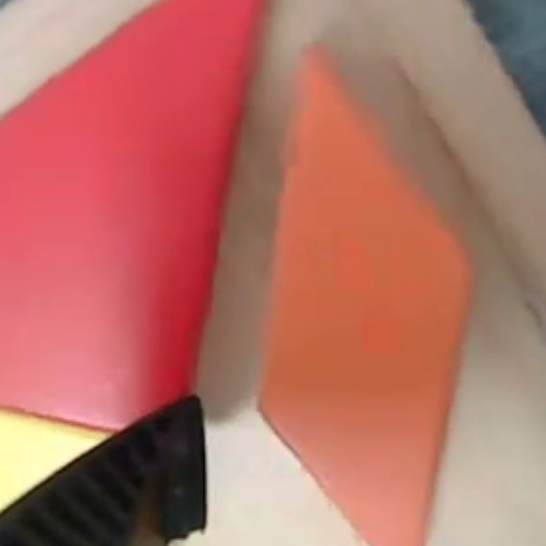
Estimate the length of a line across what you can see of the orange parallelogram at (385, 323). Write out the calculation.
True span ≈ 2.7 cm
Edge pixels: (271, 307), (462, 334)
Span in pixels = √((462 - 271)² + (334 - 307)²) = 193 px
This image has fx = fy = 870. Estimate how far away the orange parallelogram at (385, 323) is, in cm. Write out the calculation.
Depth = focal length · true span / span in pixels = 870 · 2.7 / 193 = 12.2 cm
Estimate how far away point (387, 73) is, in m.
0.116
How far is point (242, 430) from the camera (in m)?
0.134
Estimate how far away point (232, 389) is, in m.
0.133
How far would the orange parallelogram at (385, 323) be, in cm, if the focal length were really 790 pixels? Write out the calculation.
Depth = focal length · true span / span in pixels = 790 · 2.7 / 193 = 11.1 cm
